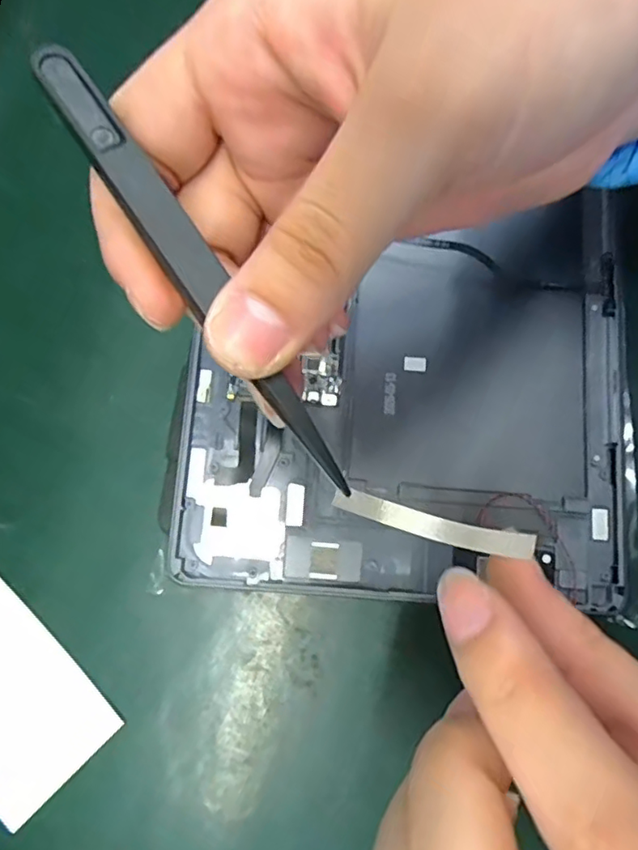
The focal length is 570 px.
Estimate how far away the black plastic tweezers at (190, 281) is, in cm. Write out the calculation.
Edges: (43, 45), (347, 497)
True size parallel to the image plane ≈ 11.5 cm
Size in pixels = √((347 − 43)² + (497 − 45)²) = 545 px
Depth = focal length × true size ÷ size in pixels = 570 × 11.5 ÷ 545 = 12.0 cm
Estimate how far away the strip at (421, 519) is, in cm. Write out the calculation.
Edges: (332, 500), (535, 552)
True size parallel to the image plane ≈ 4.5 cm
Size in pixels = √((535 − 332)² + (552 − 500)²) = 210 px
Depth = focal length × true size ÷ size in pixels = 570 × 4.5 ÷ 210 = 12.2 cm
